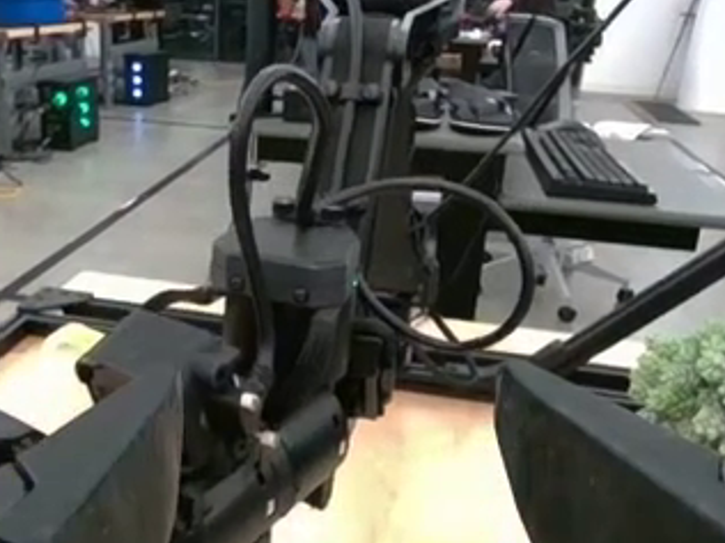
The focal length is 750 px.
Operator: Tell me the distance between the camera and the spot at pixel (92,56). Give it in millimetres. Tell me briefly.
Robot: The depth of the spot at pixel (92,56) is 5657 mm.
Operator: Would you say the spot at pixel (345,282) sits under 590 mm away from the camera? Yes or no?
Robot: Yes
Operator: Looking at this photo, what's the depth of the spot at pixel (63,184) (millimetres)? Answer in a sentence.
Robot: In camera coordinates, the spot at pixel (63,184) has a depth of 4080 mm.
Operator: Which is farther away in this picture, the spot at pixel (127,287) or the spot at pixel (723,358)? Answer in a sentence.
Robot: In terms of distance to the camera, between the spot at pixel (127,287) and the spot at pixel (723,358) the larger belongs to the spot at pixel (127,287).
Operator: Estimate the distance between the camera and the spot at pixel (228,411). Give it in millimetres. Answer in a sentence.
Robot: From the lens, the spot at pixel (228,411) is about 261 mm away.
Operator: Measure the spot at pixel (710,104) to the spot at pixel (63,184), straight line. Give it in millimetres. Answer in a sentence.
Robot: A string stretched from the spot at pixel (710,104) to the spot at pixel (63,184) would measure 4619 mm.
